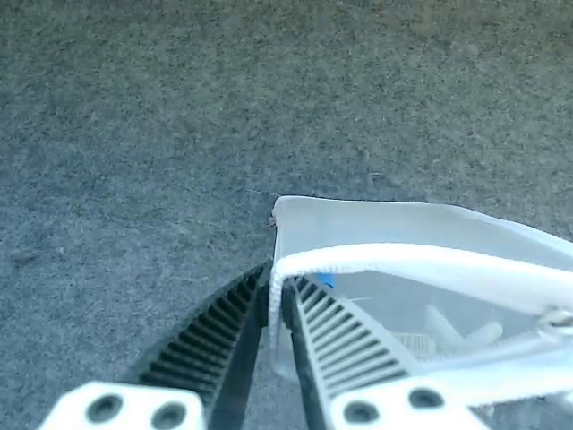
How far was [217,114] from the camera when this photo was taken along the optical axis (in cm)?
28.2

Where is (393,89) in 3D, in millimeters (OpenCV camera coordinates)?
(78, -92, 289)

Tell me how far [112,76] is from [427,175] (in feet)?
0.75

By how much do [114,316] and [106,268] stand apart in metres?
0.03

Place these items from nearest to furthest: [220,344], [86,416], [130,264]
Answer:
[86,416]
[220,344]
[130,264]

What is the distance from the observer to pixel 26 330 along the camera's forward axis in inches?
10.20

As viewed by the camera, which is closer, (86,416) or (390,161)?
(86,416)

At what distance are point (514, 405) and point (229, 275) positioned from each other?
0.20 m

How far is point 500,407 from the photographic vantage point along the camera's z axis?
26.2 centimetres

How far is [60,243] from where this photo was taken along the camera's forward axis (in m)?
0.27

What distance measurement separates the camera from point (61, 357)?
258mm

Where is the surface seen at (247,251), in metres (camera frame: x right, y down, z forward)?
(-0.025, 0.022, 0.270)

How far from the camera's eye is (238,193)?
0.903 ft

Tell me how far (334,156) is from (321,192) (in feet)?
0.09

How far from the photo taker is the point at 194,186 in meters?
0.28

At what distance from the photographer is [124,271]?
0.27m

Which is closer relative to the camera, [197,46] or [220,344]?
[220,344]

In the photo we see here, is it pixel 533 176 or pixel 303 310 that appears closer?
pixel 303 310

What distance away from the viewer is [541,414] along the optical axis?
0.26 m

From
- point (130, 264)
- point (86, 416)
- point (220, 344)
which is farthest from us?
point (130, 264)

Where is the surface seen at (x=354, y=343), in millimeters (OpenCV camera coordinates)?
(17, 30, 96)

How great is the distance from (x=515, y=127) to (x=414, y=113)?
72 mm

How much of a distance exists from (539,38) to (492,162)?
4.09 inches
